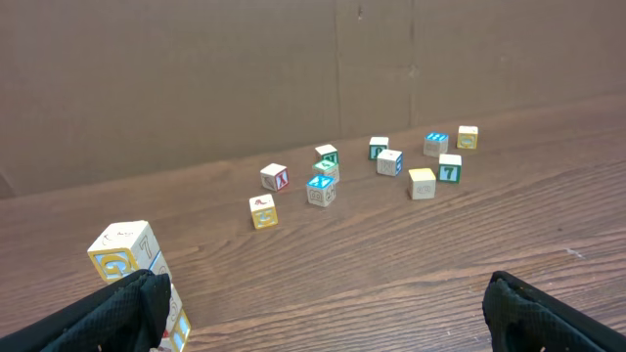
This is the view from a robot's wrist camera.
[INFO] side offset from the jaws to the butterfly cube @ (320, 185): right 8 mm
[INFO] forward gap from the jaw tips along the approach axis to the butterfly cube @ (320, 185): 315 mm
